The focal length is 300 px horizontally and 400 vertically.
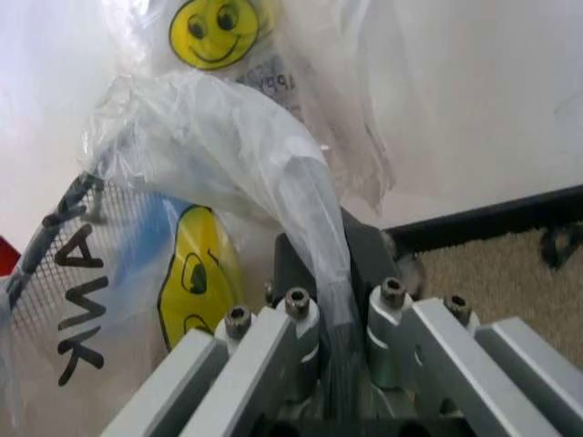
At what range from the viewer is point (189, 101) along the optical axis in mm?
129

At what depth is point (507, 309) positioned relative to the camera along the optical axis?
0.41 meters

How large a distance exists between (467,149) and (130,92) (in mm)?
421

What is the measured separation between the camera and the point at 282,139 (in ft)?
0.37

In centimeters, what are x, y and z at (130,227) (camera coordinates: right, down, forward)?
(-8.8, 0.3, 16.5)

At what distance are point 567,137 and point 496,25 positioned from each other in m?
0.16

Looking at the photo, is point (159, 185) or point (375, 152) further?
point (375, 152)

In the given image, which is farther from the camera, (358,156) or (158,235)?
(358,156)

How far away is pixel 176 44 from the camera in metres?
0.34

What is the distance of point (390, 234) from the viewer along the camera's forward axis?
503 mm

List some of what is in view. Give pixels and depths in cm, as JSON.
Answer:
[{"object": "bag", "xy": [209, 182], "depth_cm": 14.0}]

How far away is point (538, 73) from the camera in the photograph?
0.34 metres

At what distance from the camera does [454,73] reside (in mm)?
359

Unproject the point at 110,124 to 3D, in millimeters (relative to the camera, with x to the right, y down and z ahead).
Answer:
(-89, -36, 147)

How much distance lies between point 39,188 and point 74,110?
215 millimetres

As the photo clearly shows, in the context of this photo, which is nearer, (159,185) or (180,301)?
(159,185)

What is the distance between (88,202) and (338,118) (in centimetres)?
20.2

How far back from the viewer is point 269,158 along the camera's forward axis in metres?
0.11
